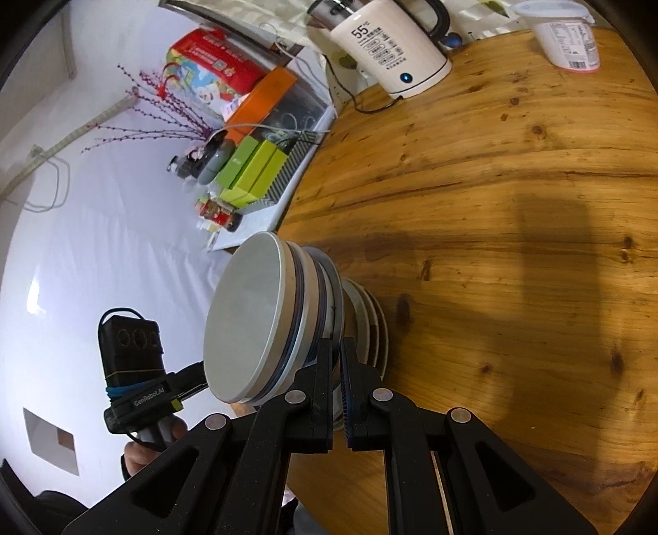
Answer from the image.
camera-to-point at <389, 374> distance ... 19 centimeters
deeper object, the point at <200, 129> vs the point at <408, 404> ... the point at <200, 129>
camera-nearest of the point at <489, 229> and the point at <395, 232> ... the point at <489, 229>
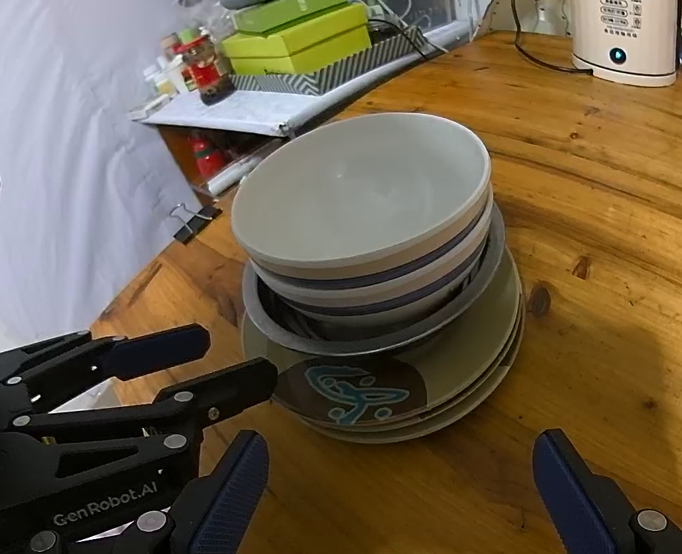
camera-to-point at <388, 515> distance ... 17 centimeters
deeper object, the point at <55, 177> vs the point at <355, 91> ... the point at <55, 177>
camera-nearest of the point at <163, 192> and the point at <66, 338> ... the point at <66, 338>
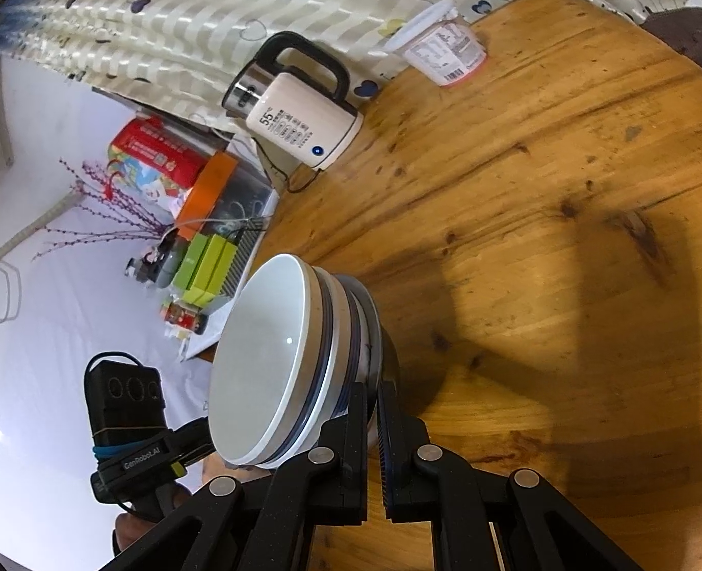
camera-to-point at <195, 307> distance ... 93 centimeters
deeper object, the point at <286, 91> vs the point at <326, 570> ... the point at <286, 91>
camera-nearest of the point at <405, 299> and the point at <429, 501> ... the point at <429, 501>
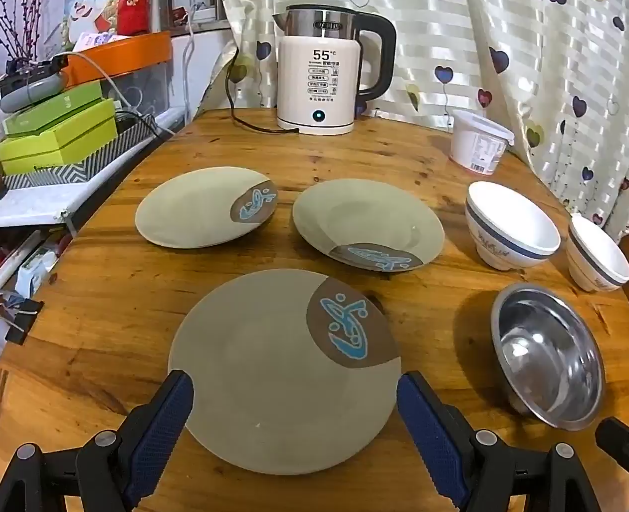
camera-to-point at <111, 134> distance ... 45 centimeters
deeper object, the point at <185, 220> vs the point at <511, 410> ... the point at <185, 220>
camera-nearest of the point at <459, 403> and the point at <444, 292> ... the point at <459, 403>
